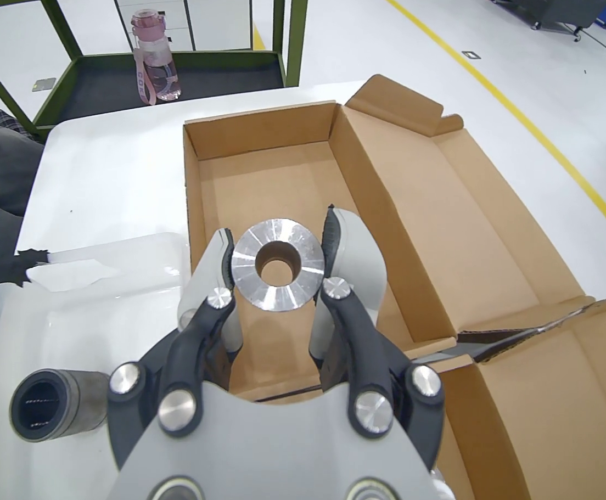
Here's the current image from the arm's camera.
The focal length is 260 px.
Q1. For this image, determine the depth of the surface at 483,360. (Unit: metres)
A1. It's about 0.219 m away.

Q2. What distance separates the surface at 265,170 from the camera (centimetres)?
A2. Roughly 37.1 cm.

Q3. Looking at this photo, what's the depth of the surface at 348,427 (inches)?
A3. I'd estimate 2.3 in.

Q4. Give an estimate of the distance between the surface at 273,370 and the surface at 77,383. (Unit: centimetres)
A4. Roughly 16.4 cm.

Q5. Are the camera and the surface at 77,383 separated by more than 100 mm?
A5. Yes.

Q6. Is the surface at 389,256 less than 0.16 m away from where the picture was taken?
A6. No.

